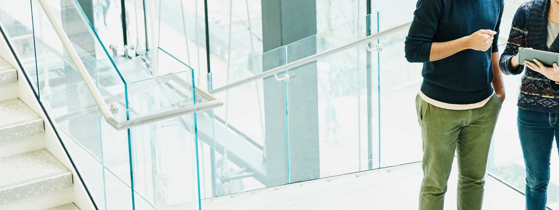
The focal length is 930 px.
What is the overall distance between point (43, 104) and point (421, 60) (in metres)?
2.05

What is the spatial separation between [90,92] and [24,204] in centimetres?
66

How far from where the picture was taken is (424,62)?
379 cm

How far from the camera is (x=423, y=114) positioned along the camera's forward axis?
3863 mm

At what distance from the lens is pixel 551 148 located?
4198 millimetres

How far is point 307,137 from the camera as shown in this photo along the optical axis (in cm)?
554

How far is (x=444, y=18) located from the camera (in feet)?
12.1

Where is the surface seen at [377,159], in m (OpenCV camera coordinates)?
(0.59, 0.33, 5.58)

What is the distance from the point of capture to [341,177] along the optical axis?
548cm

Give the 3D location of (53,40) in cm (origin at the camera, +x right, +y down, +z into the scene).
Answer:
(-107, -31, 453)

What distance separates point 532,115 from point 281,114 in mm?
1924

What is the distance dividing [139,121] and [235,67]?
1457 millimetres

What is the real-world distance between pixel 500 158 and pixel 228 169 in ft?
5.62

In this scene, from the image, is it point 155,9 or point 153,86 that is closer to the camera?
point 153,86

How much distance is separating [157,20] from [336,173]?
340 centimetres

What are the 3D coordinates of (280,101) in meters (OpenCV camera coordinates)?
(0.01, -0.02, 5.43)

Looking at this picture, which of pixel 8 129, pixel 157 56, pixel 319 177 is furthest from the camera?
pixel 157 56

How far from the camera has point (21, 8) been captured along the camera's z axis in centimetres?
494

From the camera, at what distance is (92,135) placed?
4339 mm

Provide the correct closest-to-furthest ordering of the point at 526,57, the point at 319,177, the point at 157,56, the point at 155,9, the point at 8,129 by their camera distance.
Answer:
the point at 526,57
the point at 8,129
the point at 319,177
the point at 157,56
the point at 155,9

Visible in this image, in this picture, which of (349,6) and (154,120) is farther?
(349,6)

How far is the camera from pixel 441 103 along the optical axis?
149 inches
